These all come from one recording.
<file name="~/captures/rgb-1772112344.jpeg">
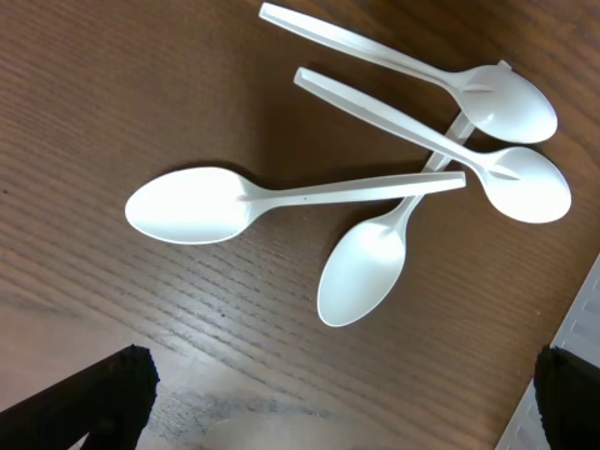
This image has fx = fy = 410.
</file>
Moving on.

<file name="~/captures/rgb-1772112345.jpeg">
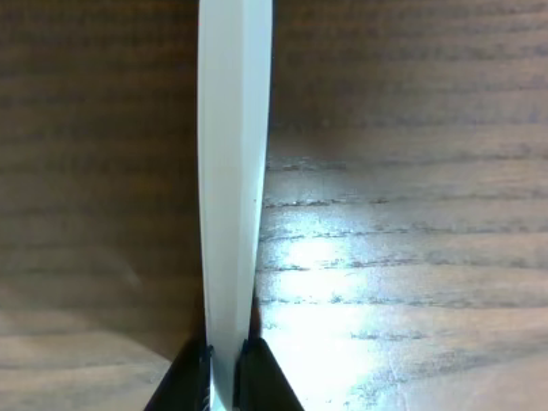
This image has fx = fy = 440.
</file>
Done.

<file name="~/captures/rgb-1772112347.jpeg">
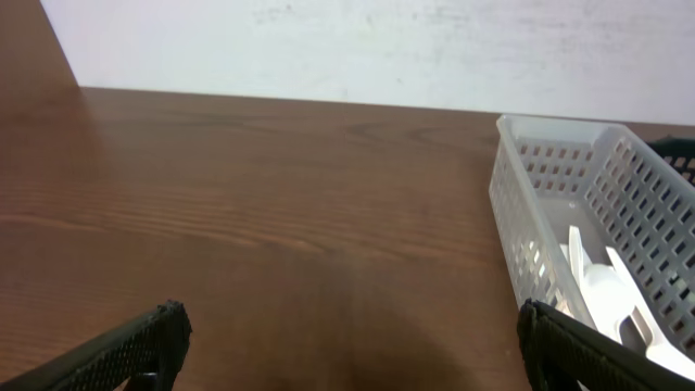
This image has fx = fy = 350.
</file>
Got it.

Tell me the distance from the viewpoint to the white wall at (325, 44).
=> 55.4 centimetres
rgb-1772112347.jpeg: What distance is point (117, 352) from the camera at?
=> 6.9 centimetres
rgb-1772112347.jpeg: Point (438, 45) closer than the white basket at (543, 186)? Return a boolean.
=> False
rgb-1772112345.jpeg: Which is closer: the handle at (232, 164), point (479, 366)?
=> The handle at (232, 164)
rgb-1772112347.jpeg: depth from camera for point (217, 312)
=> 27.5 centimetres
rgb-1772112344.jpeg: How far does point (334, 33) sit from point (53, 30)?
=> 13.5 centimetres
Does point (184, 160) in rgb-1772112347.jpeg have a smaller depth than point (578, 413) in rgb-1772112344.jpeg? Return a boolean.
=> False
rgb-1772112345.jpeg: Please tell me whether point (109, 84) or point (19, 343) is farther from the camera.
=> Point (19, 343)
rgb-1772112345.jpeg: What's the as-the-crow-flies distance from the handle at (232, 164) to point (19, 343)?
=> 6.1 centimetres
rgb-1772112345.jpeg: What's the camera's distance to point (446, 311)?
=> 9.9 centimetres
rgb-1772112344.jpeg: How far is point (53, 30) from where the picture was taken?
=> 20.6 centimetres
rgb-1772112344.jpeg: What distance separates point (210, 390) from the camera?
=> 22.5 centimetres
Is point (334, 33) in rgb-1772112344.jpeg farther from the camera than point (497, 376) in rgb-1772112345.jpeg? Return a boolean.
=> True
